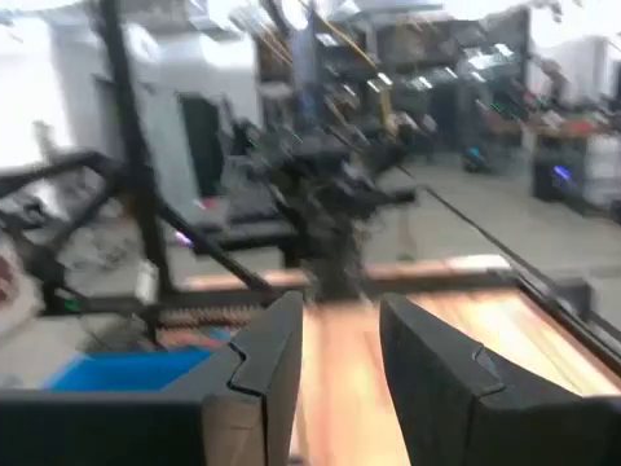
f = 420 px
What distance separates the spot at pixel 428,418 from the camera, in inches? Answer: I'd estimate 2.9 inches.
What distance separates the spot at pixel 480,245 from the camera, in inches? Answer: I'd estimate 145.4 inches.
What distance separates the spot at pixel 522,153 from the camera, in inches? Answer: I'd estimate 217.1 inches.
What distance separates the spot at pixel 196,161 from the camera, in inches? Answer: I'd estimate 201.7 inches.
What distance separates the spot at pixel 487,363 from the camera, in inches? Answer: I'd estimate 2.7 inches.
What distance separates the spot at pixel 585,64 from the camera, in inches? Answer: I'd estimate 185.8 inches.
